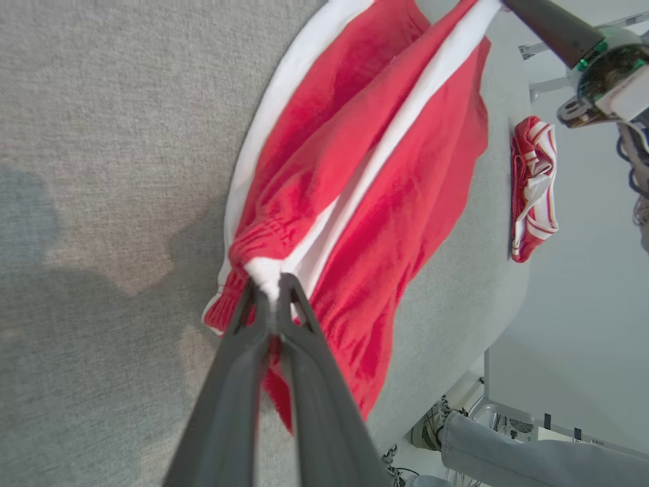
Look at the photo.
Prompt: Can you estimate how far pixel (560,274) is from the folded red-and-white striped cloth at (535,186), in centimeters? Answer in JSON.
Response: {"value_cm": 85.1}

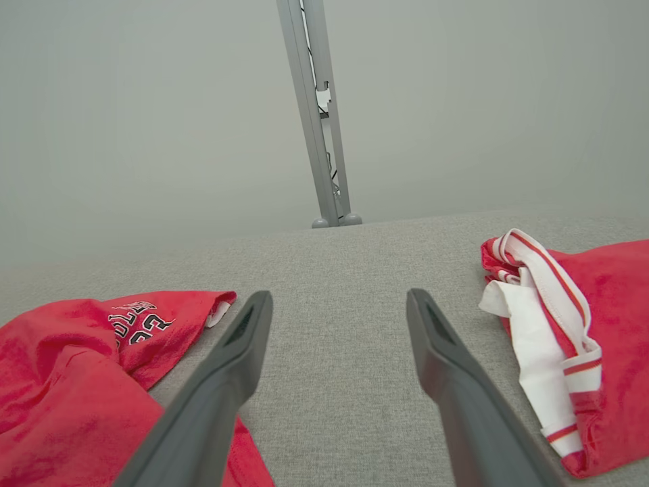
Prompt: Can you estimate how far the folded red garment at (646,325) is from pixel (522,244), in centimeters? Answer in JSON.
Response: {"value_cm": 9.5}

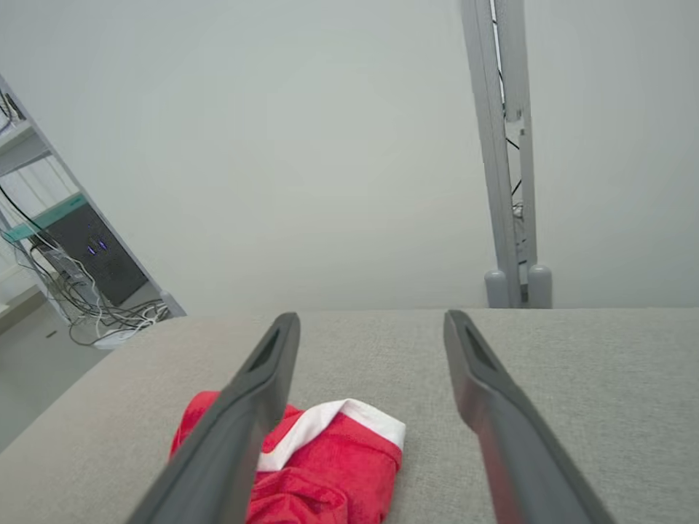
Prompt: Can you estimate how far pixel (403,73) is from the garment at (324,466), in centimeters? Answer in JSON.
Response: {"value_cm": 52.2}

